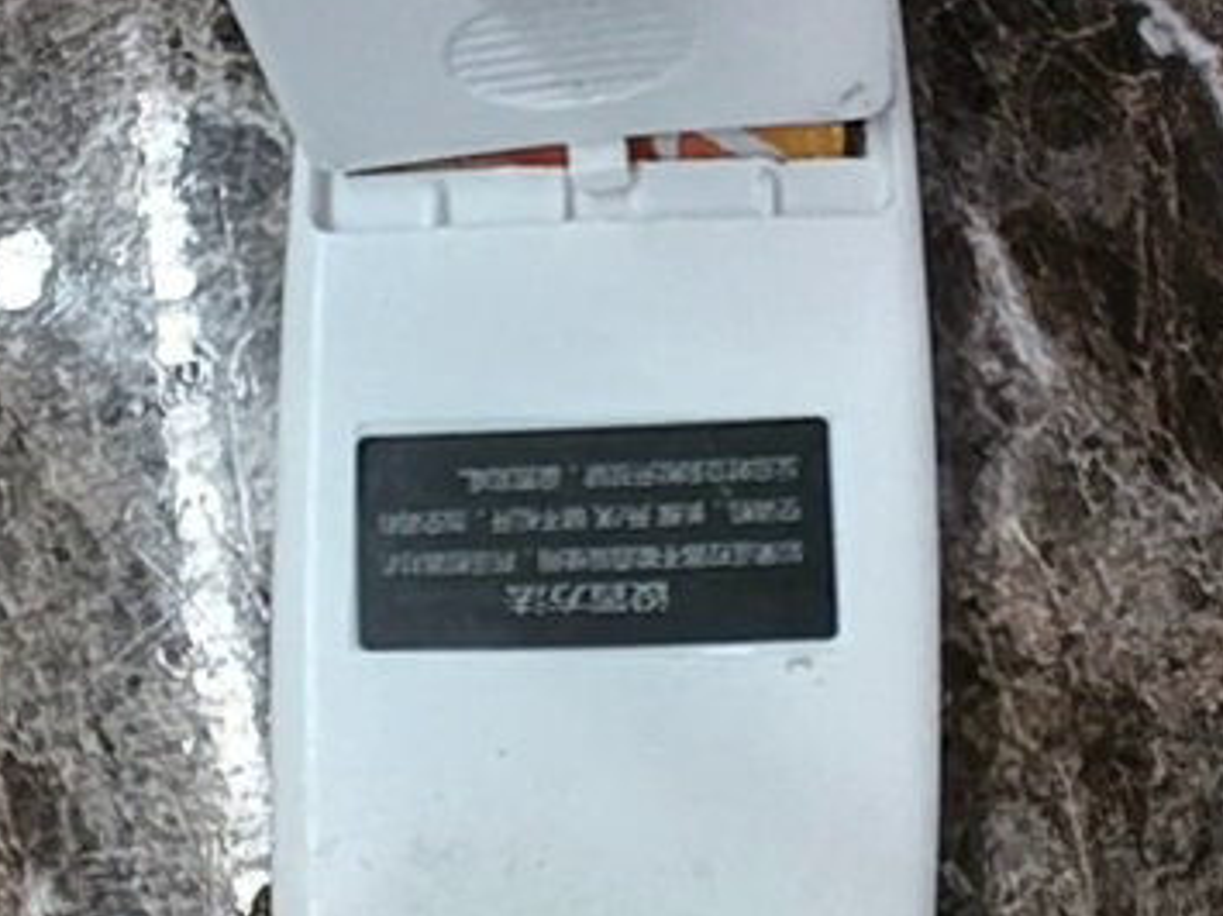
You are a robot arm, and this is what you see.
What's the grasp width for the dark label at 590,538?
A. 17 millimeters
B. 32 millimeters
A.
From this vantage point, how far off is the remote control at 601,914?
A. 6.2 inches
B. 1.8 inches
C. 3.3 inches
C.
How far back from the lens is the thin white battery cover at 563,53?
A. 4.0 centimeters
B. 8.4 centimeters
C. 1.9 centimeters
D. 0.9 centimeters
B.
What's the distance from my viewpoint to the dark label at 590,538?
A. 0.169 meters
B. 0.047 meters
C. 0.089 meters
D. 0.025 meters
C.
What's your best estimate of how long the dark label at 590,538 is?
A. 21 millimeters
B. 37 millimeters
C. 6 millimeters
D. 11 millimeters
B.
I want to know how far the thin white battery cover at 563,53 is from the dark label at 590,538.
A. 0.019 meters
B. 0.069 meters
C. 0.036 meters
C.
